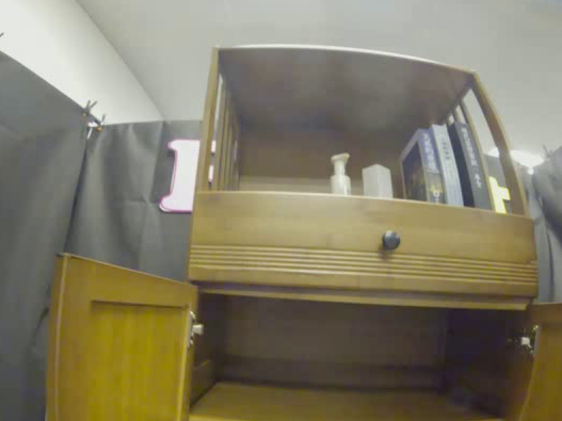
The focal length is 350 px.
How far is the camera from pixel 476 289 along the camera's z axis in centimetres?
46.3

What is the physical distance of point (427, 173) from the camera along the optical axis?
2.111 feet

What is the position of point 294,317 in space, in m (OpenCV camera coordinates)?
(0.041, 0.294, 0.805)

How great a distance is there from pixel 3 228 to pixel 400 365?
1274 mm

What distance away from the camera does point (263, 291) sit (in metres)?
0.460

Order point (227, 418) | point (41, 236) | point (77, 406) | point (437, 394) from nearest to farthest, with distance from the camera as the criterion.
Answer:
point (77, 406) → point (227, 418) → point (437, 394) → point (41, 236)

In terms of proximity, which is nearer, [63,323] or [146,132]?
[63,323]

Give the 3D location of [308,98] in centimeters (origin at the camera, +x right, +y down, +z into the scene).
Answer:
(8.1, -32.3, 82.5)

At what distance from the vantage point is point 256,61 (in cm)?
71.3

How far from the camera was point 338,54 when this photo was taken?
67.8 cm

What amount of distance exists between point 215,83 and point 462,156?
0.512m

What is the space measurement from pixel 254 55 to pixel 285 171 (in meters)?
0.352

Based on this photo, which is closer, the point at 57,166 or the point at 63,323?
the point at 63,323

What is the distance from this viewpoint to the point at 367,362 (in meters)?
0.771

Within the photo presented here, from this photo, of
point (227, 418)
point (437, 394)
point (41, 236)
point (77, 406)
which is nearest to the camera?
point (77, 406)

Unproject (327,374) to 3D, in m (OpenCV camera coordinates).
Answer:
(0.136, 0.450, 0.755)

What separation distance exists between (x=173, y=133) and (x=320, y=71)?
0.753m

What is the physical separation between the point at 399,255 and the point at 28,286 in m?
1.108

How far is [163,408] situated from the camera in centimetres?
35.7

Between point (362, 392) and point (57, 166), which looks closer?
point (362, 392)

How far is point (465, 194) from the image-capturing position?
1.979 feet

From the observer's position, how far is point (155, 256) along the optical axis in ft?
3.553

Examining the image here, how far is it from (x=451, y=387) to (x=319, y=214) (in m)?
0.630
